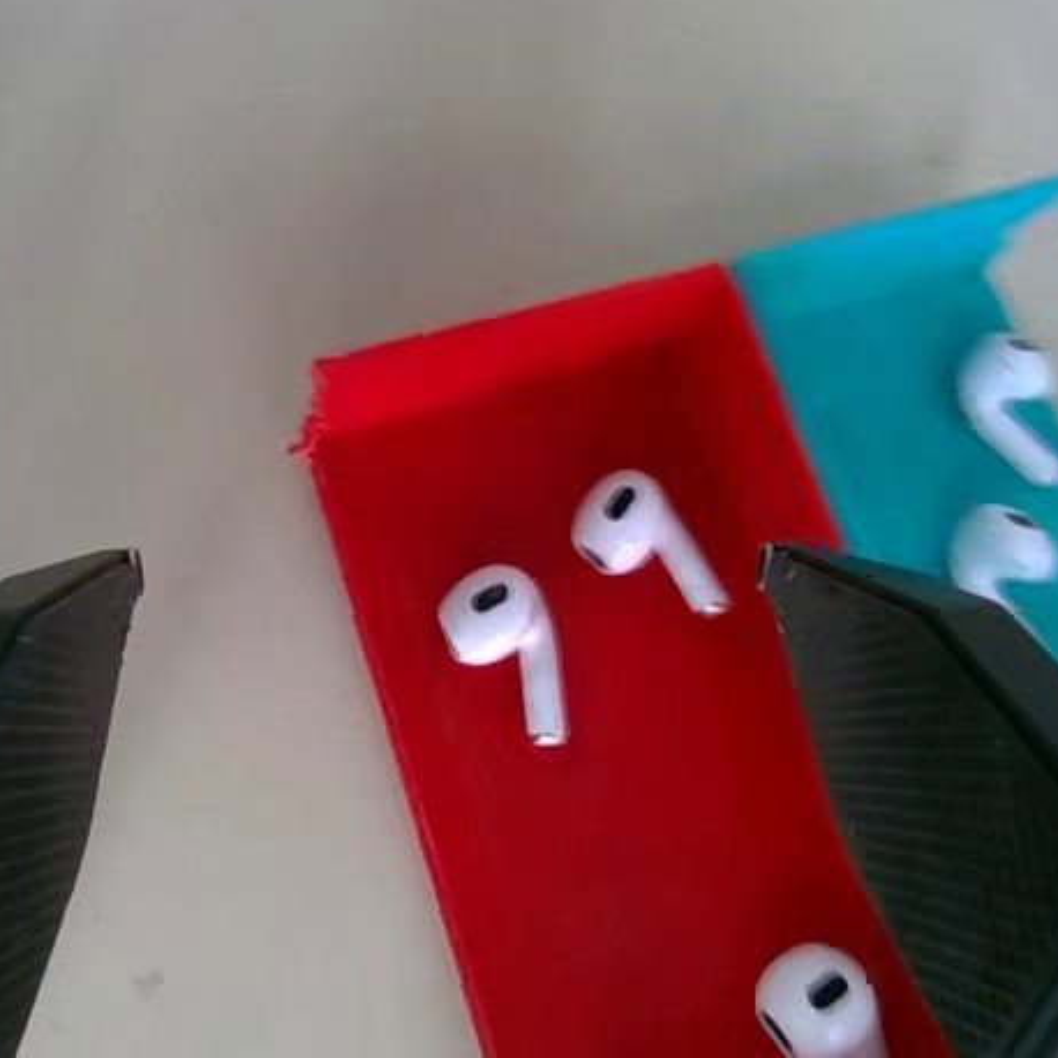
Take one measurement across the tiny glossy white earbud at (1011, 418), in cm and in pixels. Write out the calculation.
Physical size ~ 2.9 cm
Edges: (999, 336), (1019, 473)
Apparent size = sqrt((1019 - 999)**2 + (473 - 336)**2) = 138 px
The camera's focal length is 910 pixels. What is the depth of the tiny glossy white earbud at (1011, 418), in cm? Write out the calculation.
Distance from the camera = focal length * physical size / apparent size = 910 * 2.9 / 138 = 19.1 cm
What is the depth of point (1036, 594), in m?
0.182
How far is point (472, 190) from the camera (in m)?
0.191
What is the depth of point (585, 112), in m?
0.198
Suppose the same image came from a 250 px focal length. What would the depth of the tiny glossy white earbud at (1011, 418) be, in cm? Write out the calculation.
Distance from the camera = focal length * physical size / apparent size = 250 * 2.9 / 138 = 5.3 cm
